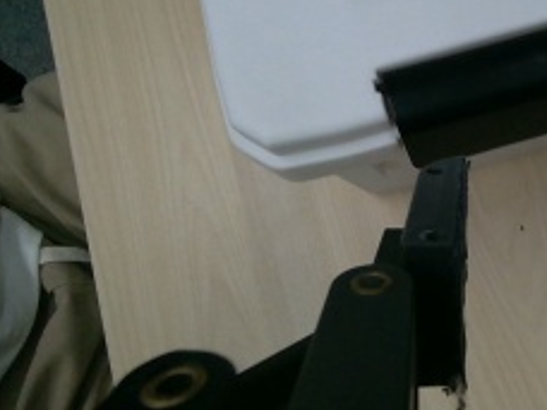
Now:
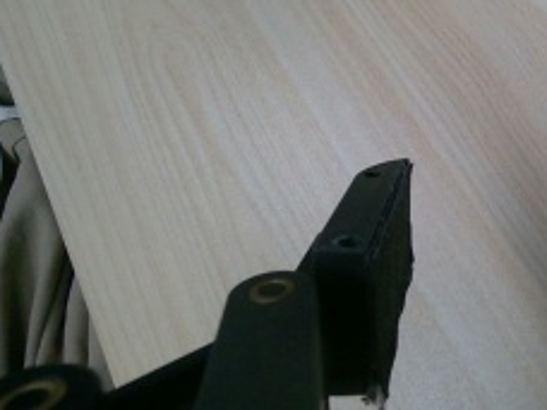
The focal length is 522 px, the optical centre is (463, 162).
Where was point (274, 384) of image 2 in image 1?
on the gripper
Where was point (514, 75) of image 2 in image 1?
out of view
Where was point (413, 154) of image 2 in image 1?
out of view
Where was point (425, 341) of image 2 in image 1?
out of view
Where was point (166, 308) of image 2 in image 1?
out of view
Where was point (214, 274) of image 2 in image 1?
out of view
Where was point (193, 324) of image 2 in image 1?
out of view
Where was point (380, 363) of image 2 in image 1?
on the gripper
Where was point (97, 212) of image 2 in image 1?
out of view
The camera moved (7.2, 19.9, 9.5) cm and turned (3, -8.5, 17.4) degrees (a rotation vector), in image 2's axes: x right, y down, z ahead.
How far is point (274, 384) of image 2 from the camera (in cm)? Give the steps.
In image 1: it moves with the camera, so can't triangulate
Depth ≈ 5.4 cm
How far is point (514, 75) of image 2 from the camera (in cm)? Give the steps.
In image 1: out of view, so can't triangulate
Depth ≈ 16.4 cm
